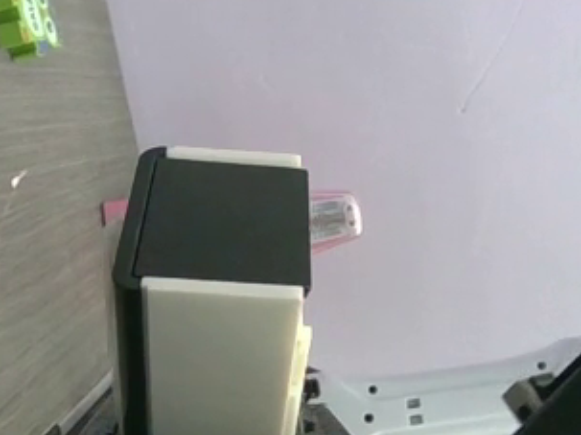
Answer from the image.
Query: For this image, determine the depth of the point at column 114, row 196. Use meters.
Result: 0.698 meters.
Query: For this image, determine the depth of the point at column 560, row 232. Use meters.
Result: 0.815 meters.
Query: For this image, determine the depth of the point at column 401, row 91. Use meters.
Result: 0.810 meters.
